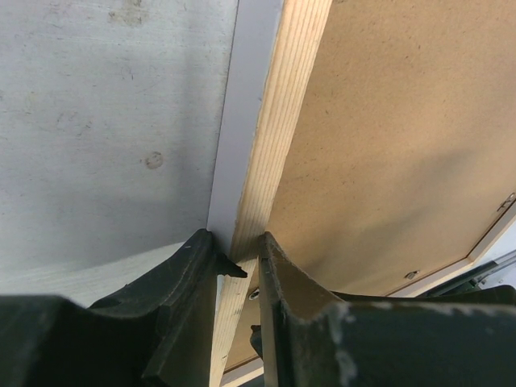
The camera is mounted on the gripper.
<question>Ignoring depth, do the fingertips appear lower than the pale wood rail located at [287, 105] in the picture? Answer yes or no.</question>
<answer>yes</answer>
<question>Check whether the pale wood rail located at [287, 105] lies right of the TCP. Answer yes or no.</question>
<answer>yes</answer>
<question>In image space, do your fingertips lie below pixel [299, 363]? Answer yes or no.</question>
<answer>no</answer>
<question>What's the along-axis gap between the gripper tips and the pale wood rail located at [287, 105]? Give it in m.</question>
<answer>0.007 meters</answer>
